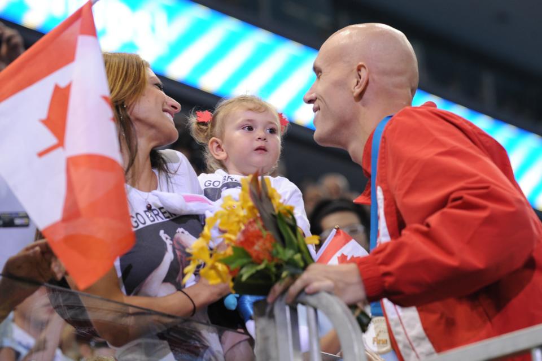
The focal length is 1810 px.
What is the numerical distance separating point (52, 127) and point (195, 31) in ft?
37.5

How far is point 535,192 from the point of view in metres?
23.7

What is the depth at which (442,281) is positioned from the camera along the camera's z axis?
4.32 meters

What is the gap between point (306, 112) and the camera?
18.6m

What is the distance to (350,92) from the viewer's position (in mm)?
6156

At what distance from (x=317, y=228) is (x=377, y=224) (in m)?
5.62

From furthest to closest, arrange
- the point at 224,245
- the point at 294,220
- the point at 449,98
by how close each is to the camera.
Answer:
the point at 449,98 → the point at 224,245 → the point at 294,220

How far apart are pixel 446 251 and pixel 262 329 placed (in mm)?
512

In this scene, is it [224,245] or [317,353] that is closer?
[317,353]

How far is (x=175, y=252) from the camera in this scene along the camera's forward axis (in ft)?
18.7

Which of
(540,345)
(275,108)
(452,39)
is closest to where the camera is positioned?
(540,345)

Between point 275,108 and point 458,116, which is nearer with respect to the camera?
point 458,116

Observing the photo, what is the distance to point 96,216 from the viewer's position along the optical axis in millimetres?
4504

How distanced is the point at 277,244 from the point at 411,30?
20644mm

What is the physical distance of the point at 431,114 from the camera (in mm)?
5008

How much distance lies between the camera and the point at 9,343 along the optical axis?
462cm

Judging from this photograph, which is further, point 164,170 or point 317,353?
point 164,170

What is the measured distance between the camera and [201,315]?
5711 millimetres

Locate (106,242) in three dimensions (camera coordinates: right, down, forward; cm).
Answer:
(-40, 15, 444)

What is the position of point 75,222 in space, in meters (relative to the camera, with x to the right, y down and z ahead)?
(-0.49, 0.10, 4.54)

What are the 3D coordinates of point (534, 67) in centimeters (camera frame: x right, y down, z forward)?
(397, -170, 2716)

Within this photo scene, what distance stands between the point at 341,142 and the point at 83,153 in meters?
1.70

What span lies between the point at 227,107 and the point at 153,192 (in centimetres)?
175
